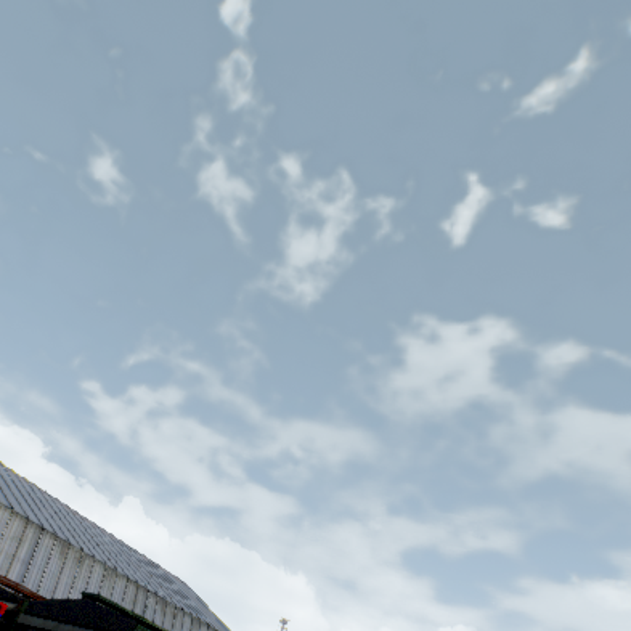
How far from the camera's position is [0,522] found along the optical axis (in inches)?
1262

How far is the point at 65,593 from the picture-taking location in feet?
113

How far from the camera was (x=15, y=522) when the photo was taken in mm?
33040

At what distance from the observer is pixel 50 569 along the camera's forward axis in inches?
1349

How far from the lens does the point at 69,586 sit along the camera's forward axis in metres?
35.2

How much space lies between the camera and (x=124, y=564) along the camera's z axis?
43971mm

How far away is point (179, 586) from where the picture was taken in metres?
55.6

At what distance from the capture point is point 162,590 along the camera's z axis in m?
47.0

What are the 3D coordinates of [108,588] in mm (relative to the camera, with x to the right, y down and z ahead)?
(-17399, 22776, 38534)

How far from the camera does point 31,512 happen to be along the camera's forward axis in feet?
119

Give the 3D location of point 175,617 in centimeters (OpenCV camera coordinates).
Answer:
(-1353, 2896, 4465)
